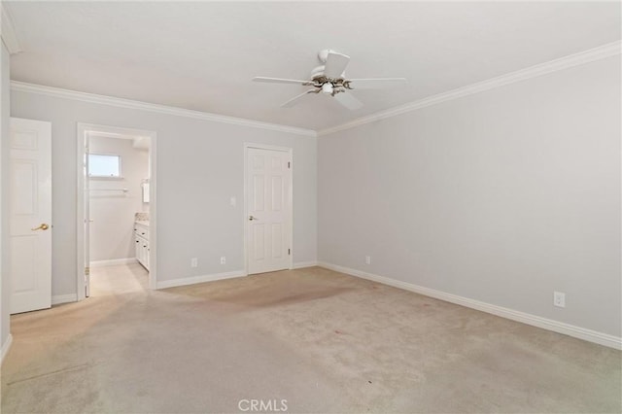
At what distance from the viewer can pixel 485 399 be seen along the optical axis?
2.01 metres

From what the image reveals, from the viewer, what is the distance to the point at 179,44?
106 inches

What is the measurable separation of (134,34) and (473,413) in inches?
138

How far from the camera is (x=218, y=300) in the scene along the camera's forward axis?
396cm

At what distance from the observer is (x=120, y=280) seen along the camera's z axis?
5.02 meters

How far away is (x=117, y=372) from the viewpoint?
2301mm

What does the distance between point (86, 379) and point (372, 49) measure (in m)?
3.26

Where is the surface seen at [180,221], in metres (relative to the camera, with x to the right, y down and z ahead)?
(-1.87, 0.20, 4.68)

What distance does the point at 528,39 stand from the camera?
103 inches

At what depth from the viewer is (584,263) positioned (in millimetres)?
2889

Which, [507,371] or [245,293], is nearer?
[507,371]

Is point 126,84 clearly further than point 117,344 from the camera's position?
Yes

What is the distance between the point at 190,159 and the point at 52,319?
2.47 metres

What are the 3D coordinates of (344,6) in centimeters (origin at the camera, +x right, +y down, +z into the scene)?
(22, -133, 217)

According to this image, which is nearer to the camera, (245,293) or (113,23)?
(113,23)

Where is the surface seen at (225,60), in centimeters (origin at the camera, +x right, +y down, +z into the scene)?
(-78, -134, 301)

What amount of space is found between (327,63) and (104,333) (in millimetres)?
3018

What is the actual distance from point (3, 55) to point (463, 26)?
348 cm

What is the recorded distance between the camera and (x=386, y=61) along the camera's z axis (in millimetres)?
2986

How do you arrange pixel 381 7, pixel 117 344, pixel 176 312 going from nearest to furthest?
pixel 381 7 < pixel 117 344 < pixel 176 312

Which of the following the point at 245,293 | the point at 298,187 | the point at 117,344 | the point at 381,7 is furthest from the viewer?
the point at 298,187

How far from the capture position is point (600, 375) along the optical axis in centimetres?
229

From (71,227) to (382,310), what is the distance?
12.4ft
